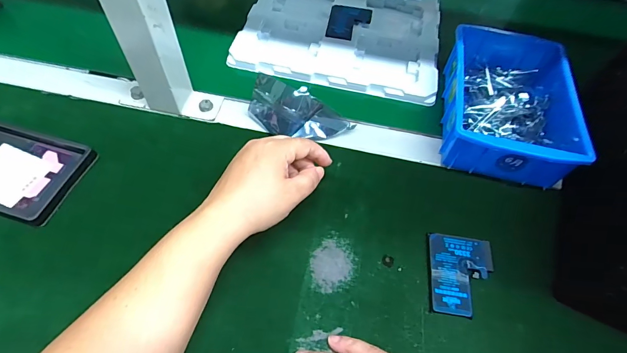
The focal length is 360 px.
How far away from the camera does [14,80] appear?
437mm

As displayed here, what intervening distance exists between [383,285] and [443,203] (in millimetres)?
119

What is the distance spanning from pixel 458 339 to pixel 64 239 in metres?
0.370

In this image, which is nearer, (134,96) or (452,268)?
(452,268)

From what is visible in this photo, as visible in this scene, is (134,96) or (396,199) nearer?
(396,199)

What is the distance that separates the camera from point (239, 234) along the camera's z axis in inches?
10.79

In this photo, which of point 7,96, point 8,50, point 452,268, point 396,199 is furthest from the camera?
point 8,50

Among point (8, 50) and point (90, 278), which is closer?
point (90, 278)

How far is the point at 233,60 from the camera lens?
1.572 feet

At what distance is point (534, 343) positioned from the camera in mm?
361

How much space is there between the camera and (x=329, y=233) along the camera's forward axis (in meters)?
0.353

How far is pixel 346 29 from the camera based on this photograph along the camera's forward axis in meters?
0.516

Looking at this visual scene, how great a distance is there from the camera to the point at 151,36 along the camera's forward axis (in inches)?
13.08

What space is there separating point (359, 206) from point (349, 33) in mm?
275

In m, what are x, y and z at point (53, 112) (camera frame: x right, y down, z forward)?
(-0.306, -0.075, 0.419)

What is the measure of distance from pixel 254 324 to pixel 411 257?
0.514ft

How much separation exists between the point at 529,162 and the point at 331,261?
0.744ft

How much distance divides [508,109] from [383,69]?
0.540 ft

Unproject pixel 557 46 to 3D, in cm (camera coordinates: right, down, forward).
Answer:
(30.9, -16.4, 45.1)

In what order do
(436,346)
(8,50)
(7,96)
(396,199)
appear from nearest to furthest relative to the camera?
(436,346), (396,199), (7,96), (8,50)

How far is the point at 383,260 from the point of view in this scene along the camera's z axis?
13.42 inches

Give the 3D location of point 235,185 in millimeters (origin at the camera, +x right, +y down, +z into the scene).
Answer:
(-61, 7, 279)

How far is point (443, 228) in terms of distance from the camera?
1.185 feet
